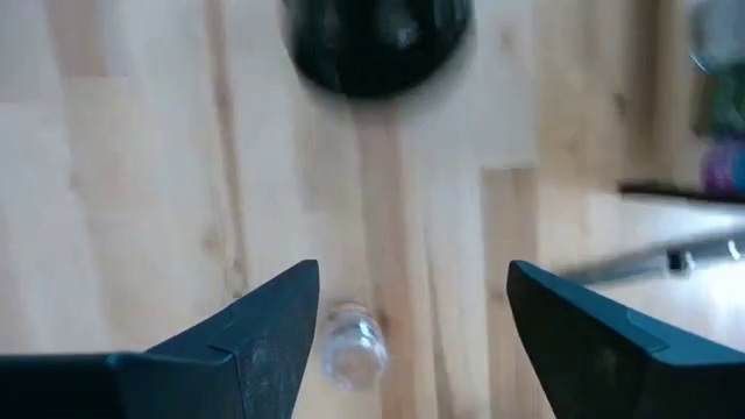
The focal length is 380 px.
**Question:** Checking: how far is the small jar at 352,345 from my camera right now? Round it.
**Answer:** It's roughly 22 cm from the lens.

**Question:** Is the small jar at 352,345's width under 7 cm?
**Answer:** yes

